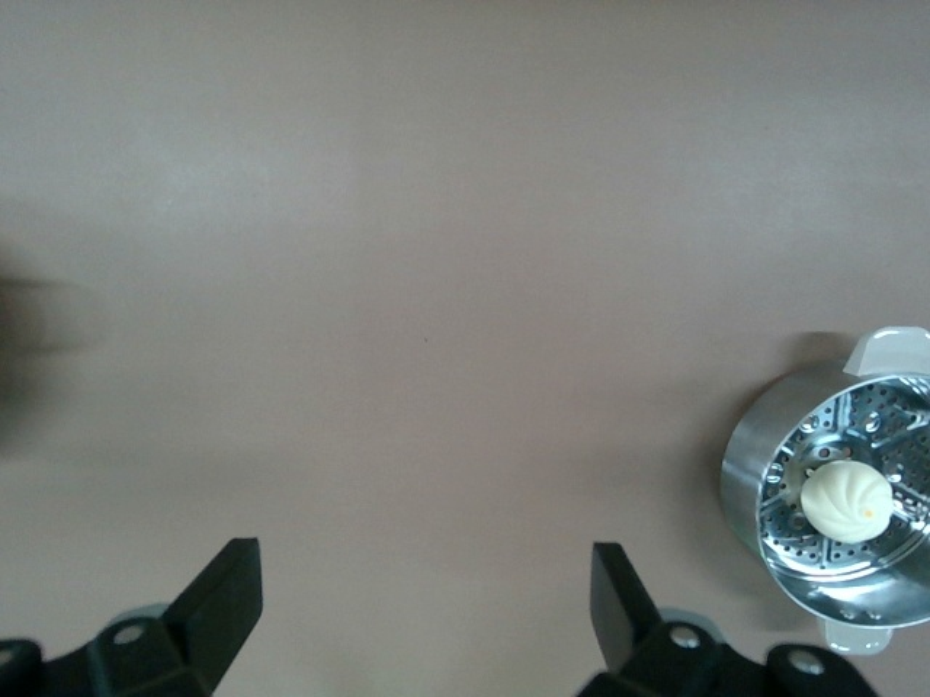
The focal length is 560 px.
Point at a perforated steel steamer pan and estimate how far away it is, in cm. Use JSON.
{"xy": [860, 410], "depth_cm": 54.9}
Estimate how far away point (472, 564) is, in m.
0.591
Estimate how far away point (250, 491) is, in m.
0.579
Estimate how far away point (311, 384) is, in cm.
55.9
